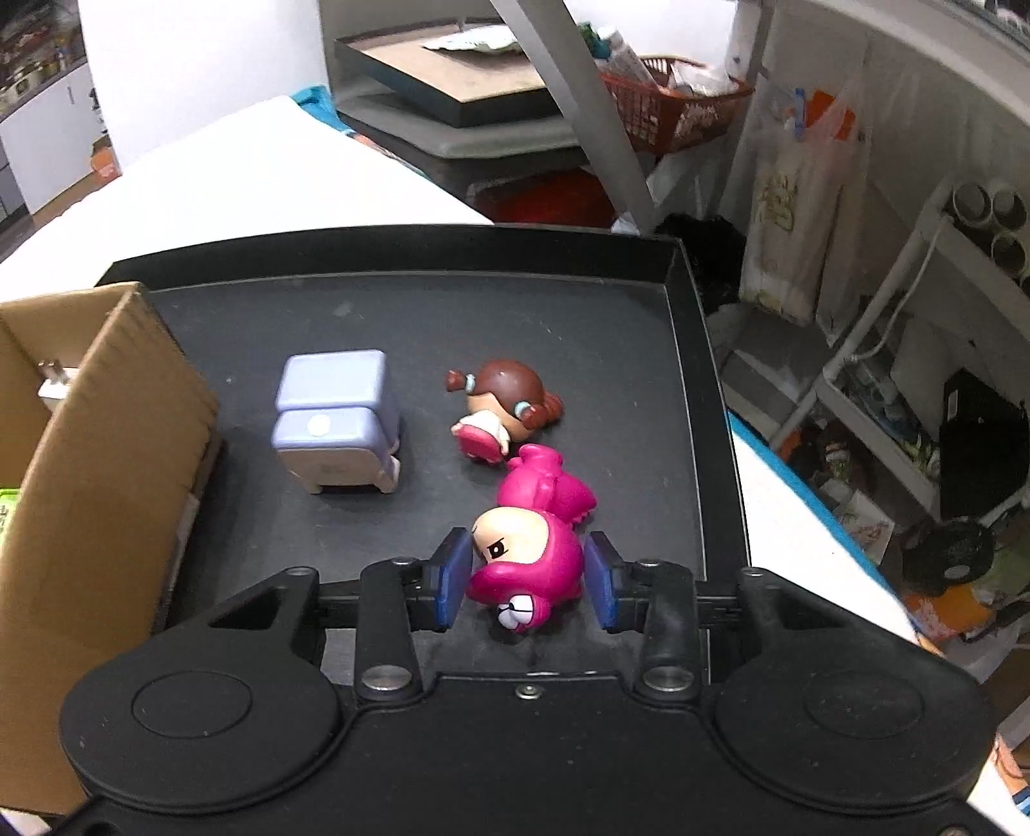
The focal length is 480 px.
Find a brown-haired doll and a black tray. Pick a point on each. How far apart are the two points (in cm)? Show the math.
Brown-haired doll: pixel (509, 402), depth ≈ 19.1 cm
Black tray: pixel (602, 312), depth ≈ 25.6 cm
Offset in the image plane ≈ 7.1 cm
Depth offset = 25.6 - 19.1 = 6.5 cm
Straight-line distance = √(offset in the image plane² + depth offset²) = √(7.1² + 6.5²) = 9.6 cm
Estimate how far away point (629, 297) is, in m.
0.264
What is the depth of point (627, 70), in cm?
38.6
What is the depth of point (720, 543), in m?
0.173
